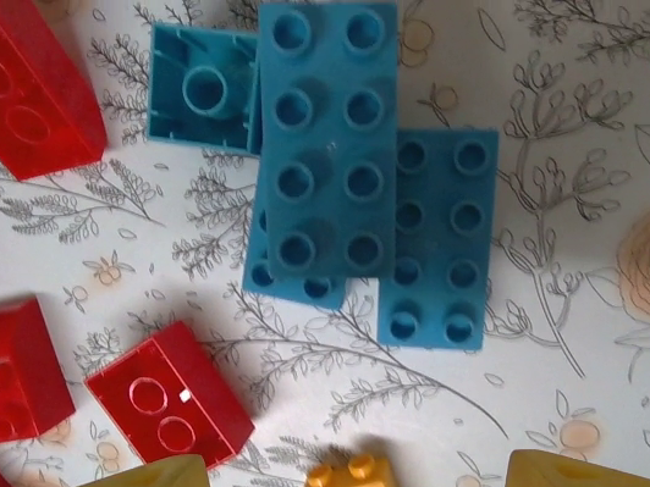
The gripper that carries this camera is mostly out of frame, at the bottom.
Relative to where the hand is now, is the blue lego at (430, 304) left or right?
That's right.
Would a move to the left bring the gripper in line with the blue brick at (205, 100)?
Yes
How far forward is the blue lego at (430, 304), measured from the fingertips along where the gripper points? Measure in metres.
About 0.054 m.
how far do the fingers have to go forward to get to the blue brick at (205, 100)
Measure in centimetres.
7.8 cm ahead.
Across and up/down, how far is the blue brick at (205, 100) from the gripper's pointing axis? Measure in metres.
It's 0.042 m to the left and 0.064 m up in the gripper's frame.
